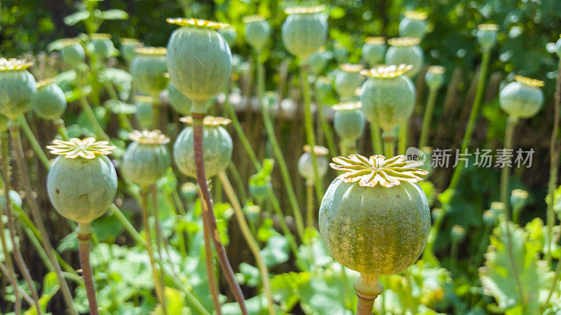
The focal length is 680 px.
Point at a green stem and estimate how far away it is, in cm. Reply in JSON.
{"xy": [280, 155], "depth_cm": 70.3}
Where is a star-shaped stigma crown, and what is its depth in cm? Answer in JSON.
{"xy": [377, 170], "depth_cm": 28.5}
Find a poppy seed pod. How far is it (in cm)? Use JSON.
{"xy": [375, 214], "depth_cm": 27.5}
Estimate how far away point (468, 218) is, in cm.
95.7
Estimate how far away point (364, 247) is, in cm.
27.7
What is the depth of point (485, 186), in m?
0.969
